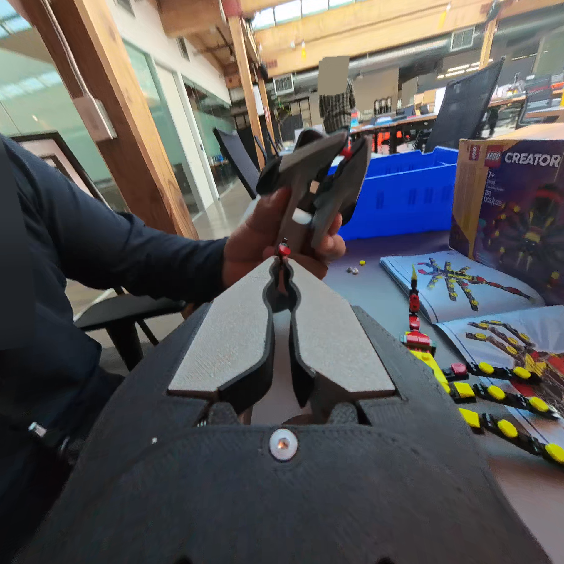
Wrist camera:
Work out whether the point at [181, 253] or the point at [290, 238] is the more distant one. -> point at [181, 253]
How far from the camera would you say the point at [68, 51] is? [centimetres] -> 71.9
Has the point at [74, 50] got more than 50cm of space between it and the camera? (Y/N) -> Y.
Need the closer of the point at [508, 306] and the point at [189, 247] to the camera. -> point at [508, 306]
Looking at this photo, what's the depth of the point at [199, 331]? [centimetres] -> 8.3
What's the 3D distance the point at [68, 51] to the point at [199, 331]? [centimetres] -> 114.2
